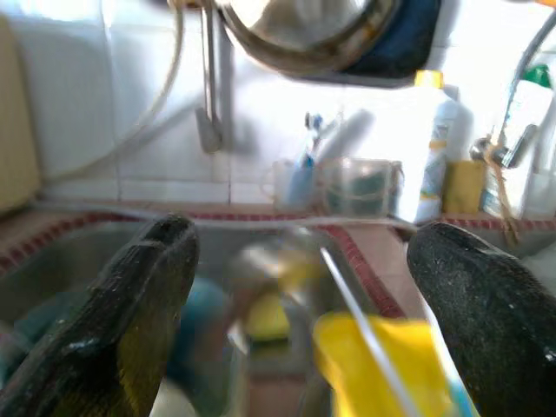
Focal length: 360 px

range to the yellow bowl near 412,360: 180 millimeters
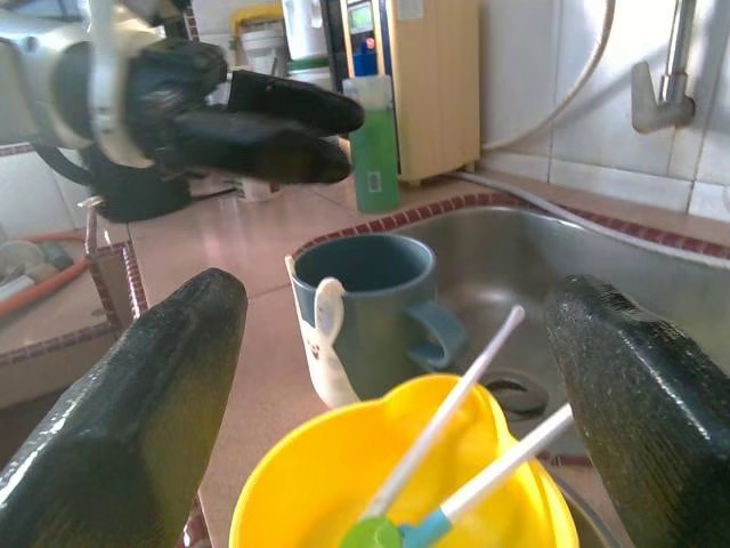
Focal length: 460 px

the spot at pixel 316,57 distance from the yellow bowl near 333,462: 833 millimeters
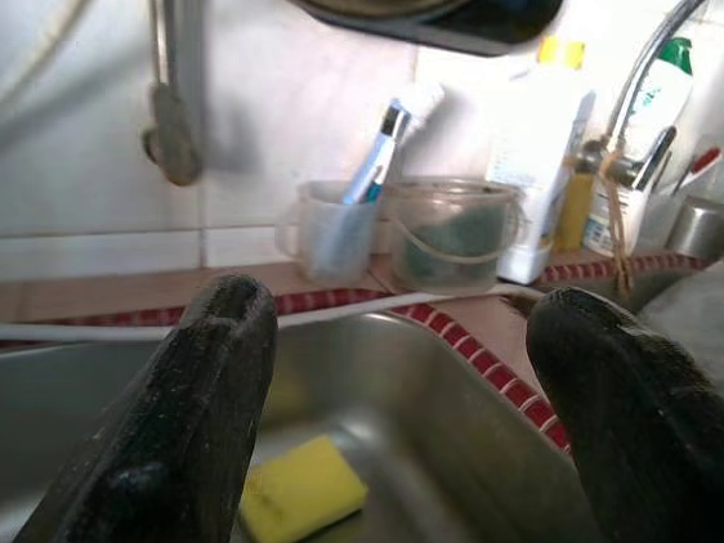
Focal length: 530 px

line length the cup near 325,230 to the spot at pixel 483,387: 179 millimeters
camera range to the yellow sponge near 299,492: 419 millimeters
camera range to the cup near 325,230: 436 millimeters
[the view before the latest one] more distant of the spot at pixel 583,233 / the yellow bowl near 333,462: The spot at pixel 583,233
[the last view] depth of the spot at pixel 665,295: 629 millimeters
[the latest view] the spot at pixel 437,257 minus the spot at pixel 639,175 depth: -125 millimeters
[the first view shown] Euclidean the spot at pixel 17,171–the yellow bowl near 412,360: 565 millimeters
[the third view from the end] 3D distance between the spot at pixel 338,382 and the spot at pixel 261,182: 484 millimeters
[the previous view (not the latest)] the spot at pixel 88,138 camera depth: 229 millimeters
